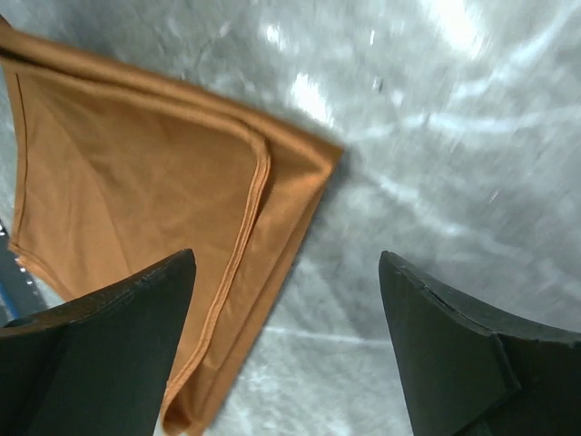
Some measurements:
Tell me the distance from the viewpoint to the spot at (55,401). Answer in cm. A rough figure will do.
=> 7
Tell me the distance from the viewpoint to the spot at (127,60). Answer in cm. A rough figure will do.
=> 21
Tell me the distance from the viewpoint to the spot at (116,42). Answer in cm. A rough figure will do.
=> 21
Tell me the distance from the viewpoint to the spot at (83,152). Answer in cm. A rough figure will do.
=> 25
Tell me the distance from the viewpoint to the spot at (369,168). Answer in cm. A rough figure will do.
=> 16
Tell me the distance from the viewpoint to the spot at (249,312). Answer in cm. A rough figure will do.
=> 22
